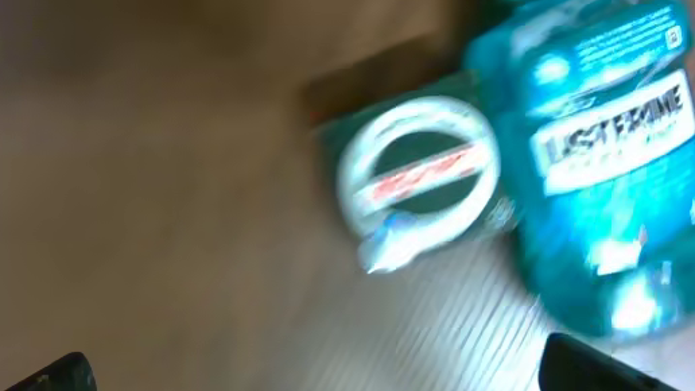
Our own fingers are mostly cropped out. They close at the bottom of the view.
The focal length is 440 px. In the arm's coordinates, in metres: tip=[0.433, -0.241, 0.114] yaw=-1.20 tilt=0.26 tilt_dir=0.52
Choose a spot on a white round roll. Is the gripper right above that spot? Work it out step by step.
White round roll: pixel (418, 178)
Where the gripper would land: (317, 256)
Offset right in the image ≈ 0.044 m
Offset up in the image ≈ 0.038 m
Image right, in the arm's axes = (cos(yaw), sin(yaw)) = (cos(-1.20), sin(-1.20)) = (0.362, -0.932)
Image up, in the arm's axes = (-sin(yaw), cos(yaw)) = (0.932, 0.362)
Move = offset right × image right + offset up × image up = 0.044 × (0.362, -0.932) + 0.038 × (0.932, 0.362) = (0.051, -0.027) m
Goal = tip + move = (0.433, -0.241) + (0.051, -0.027) = (0.484, -0.268) m
Distance to move = √(0.051² + (-0.027)²) = 0.058 m
Lined up (within 0.02 m)? 0.058 ≥ 0.02, so no
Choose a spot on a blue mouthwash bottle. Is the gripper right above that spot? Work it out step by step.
Blue mouthwash bottle: pixel (606, 159)
Where the gripper would land: (317, 256)
Offset right in the image ≈ 0.112 m
Offset up in the image ≈ 0.047 m
Image right, in the arm's axes = (cos(yaw), sin(yaw)) = (cos(-1.20), sin(-1.20)) = (0.362, -0.932)
Image up, in the arm's axes = (-sin(yaw), cos(yaw)) = (0.932, 0.362)
Move = offset right × image right + offset up × image up = 0.112 × (0.362, -0.932) + 0.047 × (0.932, 0.362) = (0.084, -0.087) m
Goal = tip + move = (0.433, -0.241) + (0.084, -0.087) = (0.517, -0.328) m
Distance to move = √(0.084² + (-0.087)²) = 0.121 m
Lined up (within 0.02 m)? 0.121 ≥ 0.02, so no
